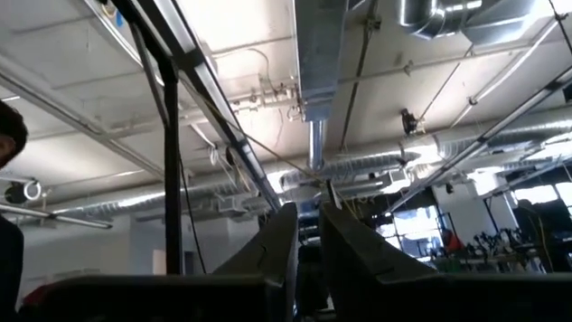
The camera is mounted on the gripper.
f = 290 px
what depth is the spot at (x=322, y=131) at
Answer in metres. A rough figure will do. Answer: The camera is 3.58 m from the spot at (x=322, y=131).
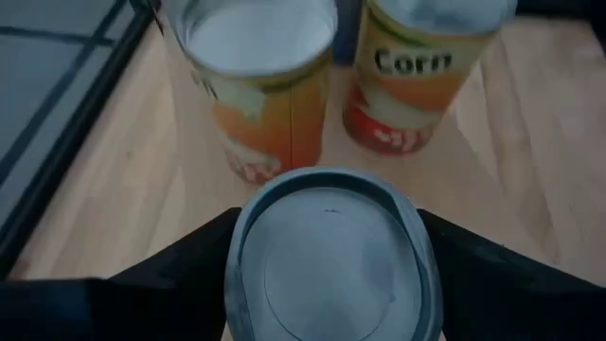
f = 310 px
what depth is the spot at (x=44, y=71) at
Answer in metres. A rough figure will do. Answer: The camera is 1.68 m from the spot at (x=44, y=71).
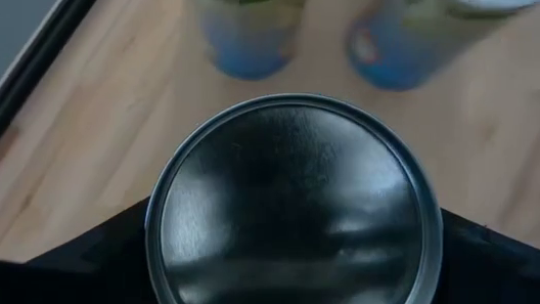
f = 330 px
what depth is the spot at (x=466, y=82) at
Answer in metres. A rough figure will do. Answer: The camera is 0.38 m from the spot at (x=466, y=82).
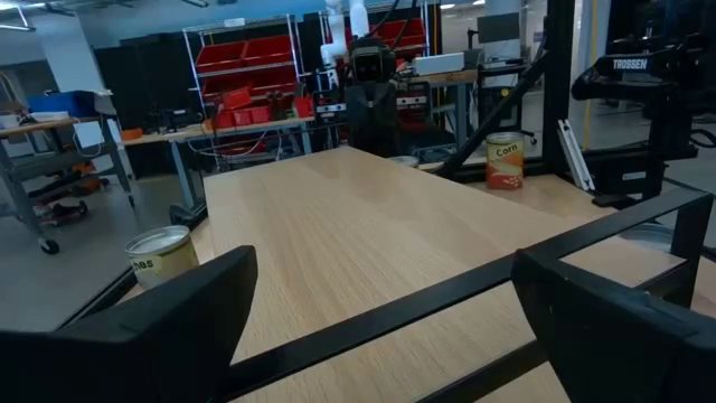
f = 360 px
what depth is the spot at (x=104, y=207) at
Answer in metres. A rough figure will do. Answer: The camera is 3.98 m from the spot at (x=104, y=207).
